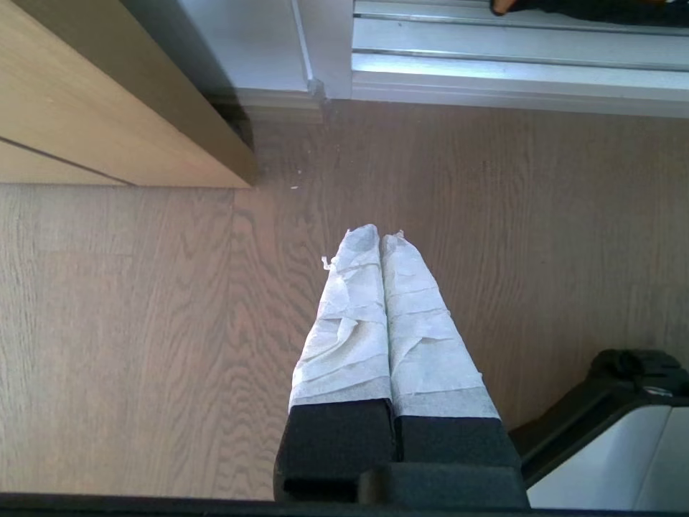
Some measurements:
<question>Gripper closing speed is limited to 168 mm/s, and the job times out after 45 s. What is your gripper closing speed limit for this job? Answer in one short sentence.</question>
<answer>The gripper closing speed is limited to 168 mm/s.</answer>
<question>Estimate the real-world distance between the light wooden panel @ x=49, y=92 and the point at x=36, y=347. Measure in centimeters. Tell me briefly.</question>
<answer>That's roughly 48.1 cm.</answer>
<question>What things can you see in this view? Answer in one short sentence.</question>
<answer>I can see my tape-wrapped gripper fingers, a wood-look floor, a light wooden panel, a white wall with a metallic track, and a black and white object at the lower right.</answer>
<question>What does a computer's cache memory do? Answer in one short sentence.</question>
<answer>Cache memory keeps frequently used data close to the processor so it can be reached faster.</answer>
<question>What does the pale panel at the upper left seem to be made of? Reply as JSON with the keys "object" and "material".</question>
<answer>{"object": "pale panel at the upper left", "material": "wood or wood veneer"}</answer>
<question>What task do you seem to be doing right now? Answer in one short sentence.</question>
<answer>No clear task is visible, as my gripper is just held closed and empty above the floor.</answer>
